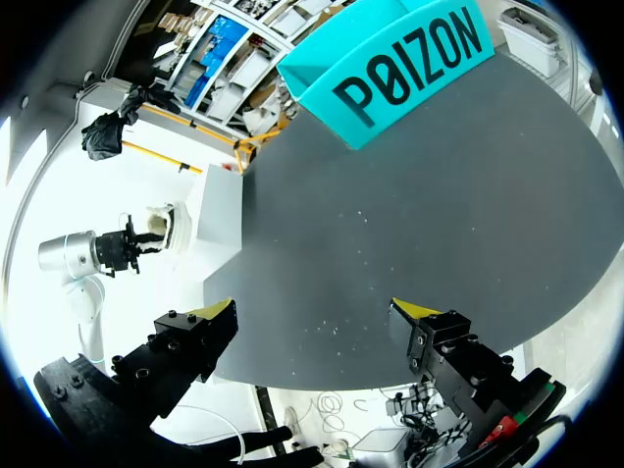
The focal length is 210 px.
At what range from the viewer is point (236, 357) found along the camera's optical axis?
48.9 centimetres

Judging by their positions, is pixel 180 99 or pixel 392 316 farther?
pixel 180 99

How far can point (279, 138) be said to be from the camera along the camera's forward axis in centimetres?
58.9

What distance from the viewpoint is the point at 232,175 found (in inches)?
26.19

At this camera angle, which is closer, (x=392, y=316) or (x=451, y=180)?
(x=392, y=316)

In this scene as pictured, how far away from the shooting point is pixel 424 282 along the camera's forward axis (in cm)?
23.0

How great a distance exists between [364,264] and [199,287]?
1600 mm

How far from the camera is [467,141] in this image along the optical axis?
0.698 feet

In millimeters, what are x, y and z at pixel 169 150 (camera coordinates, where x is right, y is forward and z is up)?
(-1532, 1702, 884)

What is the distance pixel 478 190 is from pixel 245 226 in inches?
22.20

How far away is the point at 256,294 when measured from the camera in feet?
1.558

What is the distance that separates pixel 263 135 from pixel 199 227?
70.18 inches

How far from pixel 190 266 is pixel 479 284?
759 mm

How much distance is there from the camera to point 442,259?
0.721ft

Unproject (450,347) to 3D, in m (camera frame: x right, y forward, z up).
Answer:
(0.049, 0.053, -0.041)

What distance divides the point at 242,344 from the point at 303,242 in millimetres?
337

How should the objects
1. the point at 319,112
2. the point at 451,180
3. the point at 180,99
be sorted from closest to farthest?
the point at 451,180, the point at 319,112, the point at 180,99

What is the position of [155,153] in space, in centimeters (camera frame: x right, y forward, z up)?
(-120.0, 116.2, 60.8)

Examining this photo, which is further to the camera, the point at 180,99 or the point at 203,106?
the point at 203,106

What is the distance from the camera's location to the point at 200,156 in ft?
6.446

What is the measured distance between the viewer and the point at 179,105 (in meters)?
1.674

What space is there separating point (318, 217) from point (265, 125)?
2.345 metres

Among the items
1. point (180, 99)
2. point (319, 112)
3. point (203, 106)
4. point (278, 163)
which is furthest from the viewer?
point (203, 106)
